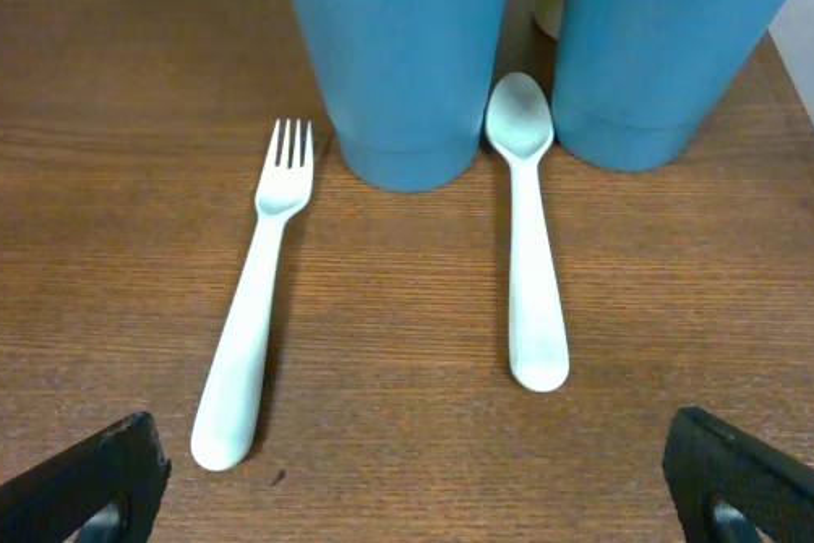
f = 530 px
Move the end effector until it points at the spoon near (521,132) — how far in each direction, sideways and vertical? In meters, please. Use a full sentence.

The offset is 0.050 m to the right and 0.012 m up.

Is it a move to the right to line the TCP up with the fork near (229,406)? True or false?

False.

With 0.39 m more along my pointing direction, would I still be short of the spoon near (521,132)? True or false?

False.

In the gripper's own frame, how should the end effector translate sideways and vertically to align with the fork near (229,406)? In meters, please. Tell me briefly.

Go 0.068 m to the left and 0.061 m down.

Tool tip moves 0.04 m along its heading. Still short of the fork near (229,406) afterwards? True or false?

True.

